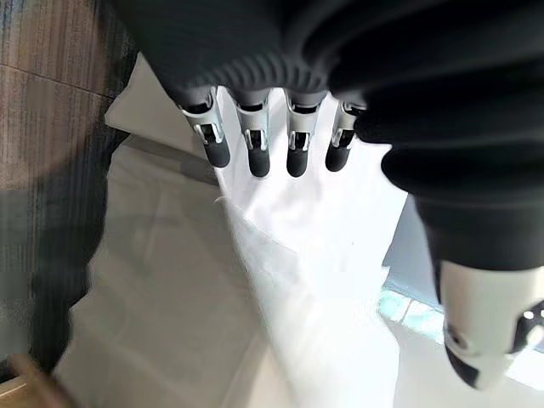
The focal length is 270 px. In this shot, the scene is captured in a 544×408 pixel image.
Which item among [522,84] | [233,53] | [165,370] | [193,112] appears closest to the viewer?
[522,84]

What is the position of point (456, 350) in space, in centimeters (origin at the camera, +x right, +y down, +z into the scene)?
(5.7, 4.2, 8.5)

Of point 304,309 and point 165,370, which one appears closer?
point 304,309

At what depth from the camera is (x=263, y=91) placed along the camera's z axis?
111mm

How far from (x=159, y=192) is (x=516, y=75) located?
16.82 inches

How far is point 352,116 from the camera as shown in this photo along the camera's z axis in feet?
0.406

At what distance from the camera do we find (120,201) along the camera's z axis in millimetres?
449

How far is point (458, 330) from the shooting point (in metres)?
0.080

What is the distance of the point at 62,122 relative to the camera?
0.527 metres

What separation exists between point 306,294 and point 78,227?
1.907ft

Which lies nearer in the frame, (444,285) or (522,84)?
(522,84)

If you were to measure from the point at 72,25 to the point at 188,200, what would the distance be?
0.427m

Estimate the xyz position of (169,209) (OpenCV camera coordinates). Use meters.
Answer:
(-0.164, -0.015, 0.405)

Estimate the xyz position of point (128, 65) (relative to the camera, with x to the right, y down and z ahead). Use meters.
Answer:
(-0.325, -0.337, 0.584)

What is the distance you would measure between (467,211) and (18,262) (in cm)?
76.2

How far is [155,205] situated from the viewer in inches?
16.38

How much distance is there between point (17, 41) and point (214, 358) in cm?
61.2

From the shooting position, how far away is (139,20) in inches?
2.44

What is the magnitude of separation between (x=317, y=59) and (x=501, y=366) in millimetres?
102

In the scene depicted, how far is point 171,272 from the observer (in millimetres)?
416

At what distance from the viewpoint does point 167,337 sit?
0.431 meters

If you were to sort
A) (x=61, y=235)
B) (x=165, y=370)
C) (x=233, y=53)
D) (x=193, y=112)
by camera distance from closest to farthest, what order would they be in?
1. (x=233, y=53)
2. (x=193, y=112)
3. (x=165, y=370)
4. (x=61, y=235)

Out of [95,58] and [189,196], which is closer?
[189,196]
